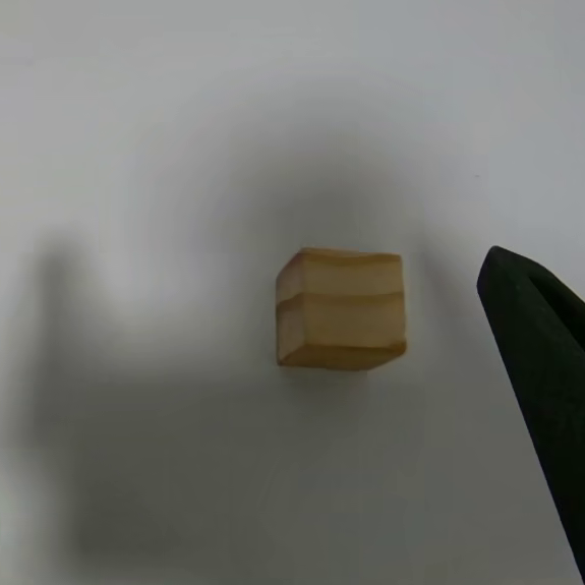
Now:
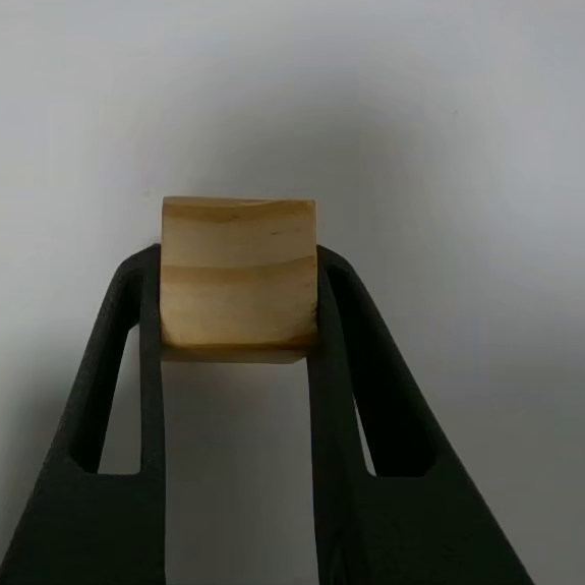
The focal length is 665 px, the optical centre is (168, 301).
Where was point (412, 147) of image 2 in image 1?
[454, 179]
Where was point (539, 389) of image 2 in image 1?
hidden
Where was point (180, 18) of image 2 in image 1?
[269, 70]
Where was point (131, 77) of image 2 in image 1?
[231, 116]
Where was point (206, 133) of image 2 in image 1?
[289, 163]
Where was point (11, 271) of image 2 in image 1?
[139, 264]
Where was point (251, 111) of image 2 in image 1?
[325, 146]
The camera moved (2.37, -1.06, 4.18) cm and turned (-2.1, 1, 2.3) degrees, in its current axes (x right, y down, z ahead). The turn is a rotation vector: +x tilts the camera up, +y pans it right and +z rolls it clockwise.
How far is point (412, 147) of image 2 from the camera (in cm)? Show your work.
In image 1: (454, 179)
Lens distortion: small
Corrected for the turn = (454, 179) rotated by (2.1, -1, -2.3) degrees = (437, 143)
Parallax in x = 437 − 412 = 25 px
Pixels from centre = 437 − 168 = 269 px
Depth = (focal length × move right − pixels from centre × move ahead) / parallax = (665 × 2.37 − 269 × 4.18) / 25 = (1576.05 − 1124.42) / 25 = 451.63 / 25 = 18.1 cm
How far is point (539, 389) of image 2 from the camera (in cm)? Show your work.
In image 1: hidden, so can't triangulate
Depth by eye ≈ 16.9 cm
